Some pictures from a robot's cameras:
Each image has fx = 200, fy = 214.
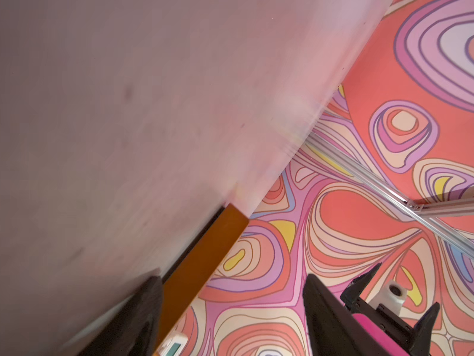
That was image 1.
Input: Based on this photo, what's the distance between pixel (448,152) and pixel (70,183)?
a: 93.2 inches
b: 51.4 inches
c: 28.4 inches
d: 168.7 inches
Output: c: 28.4 inches
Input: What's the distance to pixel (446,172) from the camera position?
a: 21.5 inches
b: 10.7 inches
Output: a: 21.5 inches
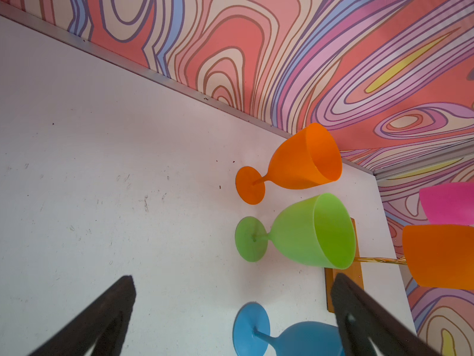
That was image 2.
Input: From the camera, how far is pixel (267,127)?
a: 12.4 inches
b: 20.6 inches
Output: b: 20.6 inches
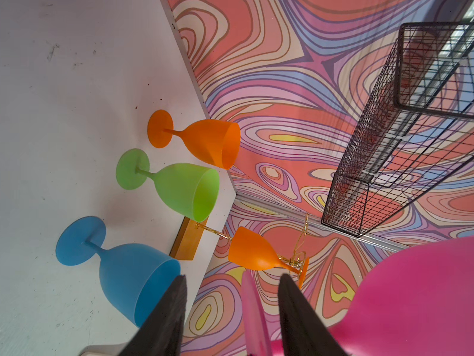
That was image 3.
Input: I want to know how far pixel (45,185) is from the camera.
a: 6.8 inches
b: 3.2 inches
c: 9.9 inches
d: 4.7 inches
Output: c: 9.9 inches
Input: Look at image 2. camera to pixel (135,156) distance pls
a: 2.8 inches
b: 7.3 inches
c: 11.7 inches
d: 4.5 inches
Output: c: 11.7 inches
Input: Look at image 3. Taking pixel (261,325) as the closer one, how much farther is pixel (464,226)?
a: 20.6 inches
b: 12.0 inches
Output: a: 20.6 inches
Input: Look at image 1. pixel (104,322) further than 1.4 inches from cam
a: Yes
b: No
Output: a: Yes
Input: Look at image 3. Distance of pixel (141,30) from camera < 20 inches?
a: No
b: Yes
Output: b: Yes
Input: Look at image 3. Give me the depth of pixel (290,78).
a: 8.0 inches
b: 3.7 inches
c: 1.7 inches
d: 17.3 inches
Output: d: 17.3 inches
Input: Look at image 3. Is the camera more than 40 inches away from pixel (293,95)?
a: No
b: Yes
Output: a: No
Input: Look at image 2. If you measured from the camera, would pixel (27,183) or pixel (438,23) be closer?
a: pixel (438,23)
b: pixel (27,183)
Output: b: pixel (27,183)
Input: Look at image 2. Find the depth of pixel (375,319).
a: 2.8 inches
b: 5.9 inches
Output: a: 2.8 inches
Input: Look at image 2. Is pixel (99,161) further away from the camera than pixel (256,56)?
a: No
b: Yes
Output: a: No
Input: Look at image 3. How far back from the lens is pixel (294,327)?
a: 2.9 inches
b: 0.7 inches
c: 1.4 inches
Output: a: 2.9 inches
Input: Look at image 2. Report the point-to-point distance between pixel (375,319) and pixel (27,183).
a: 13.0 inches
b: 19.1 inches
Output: a: 13.0 inches
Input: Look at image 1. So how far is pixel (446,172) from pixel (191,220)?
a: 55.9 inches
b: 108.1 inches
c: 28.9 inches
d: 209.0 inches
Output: c: 28.9 inches
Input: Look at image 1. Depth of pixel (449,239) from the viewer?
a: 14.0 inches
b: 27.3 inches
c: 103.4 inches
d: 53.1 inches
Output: b: 27.3 inches
